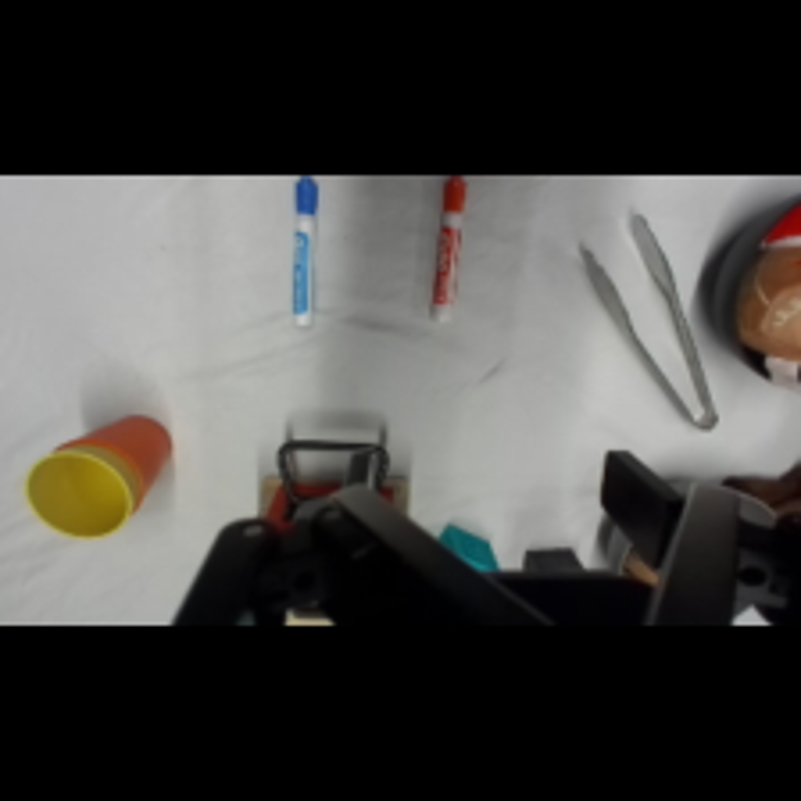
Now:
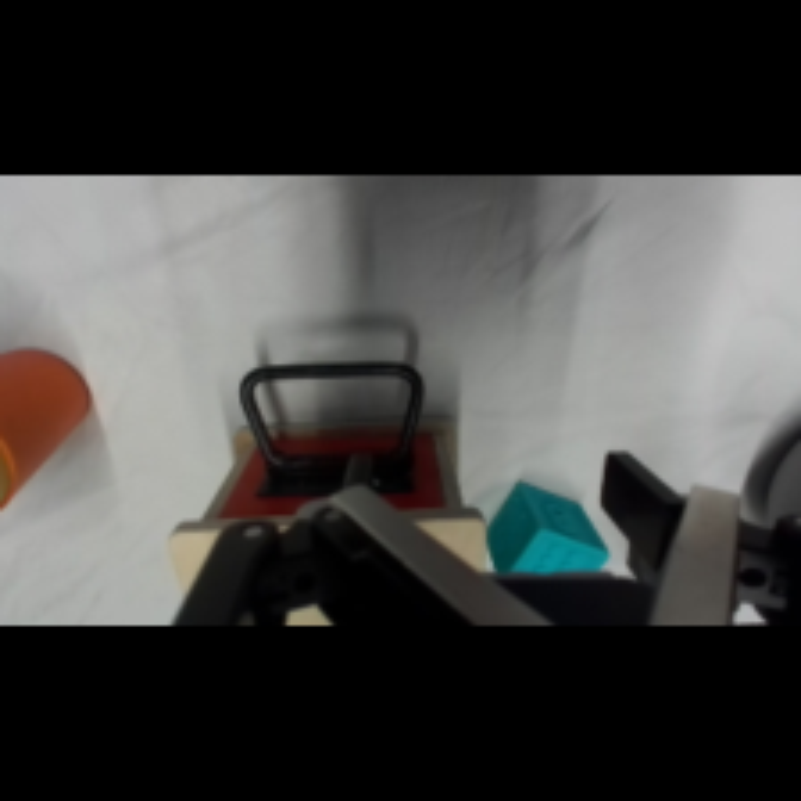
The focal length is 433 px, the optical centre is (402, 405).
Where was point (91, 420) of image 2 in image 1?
[167, 463]
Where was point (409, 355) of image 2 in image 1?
[381, 440]
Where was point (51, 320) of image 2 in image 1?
[159, 399]
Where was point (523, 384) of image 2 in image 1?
[453, 460]
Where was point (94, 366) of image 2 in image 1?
[179, 429]
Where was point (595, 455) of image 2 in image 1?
[499, 509]
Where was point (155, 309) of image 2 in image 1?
[226, 398]
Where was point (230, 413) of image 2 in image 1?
[262, 465]
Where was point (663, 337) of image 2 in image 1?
[538, 437]
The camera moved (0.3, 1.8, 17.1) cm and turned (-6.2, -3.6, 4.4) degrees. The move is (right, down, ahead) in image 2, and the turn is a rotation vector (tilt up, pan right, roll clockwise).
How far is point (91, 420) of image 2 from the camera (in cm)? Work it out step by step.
Same point in image 1: (167, 463)
Lens distortion: small
With the camera's turn undone = (167, 463) rotated by (6.2, 3.6, -4.4) degrees = (206, 431)
Shift in x = 206 - 91 = 115 px
Pixels from centre = 206 - 402 = -196 px
Depth = (focal length * move right - pixels from centre * move ahead) / shift = (433 * 0.3 - (-196) * 17.1) / 115 = (129.9 - (-3351.6)) / 115 = 3481.5 / 115 = 30.3 cm
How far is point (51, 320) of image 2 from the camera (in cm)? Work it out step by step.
Same point in image 1: (159, 399)
Lens distortion: small
With the camera's turn undone = (159, 399) rotated by (6.2, 3.6, -4.4) degrees = (191, 370)
Shift in x = 191 - 51 = 140 px
Pixels from centre = 191 - 402 = -211 px
Depth = (focal length * move right - pixels from centre * move ahead) / shift = (433 * 0.3 - (-211) * 17.1) / 140 = (129.9 - (-3608.1)) / 140 = 3738 / 140 = 26.7 cm
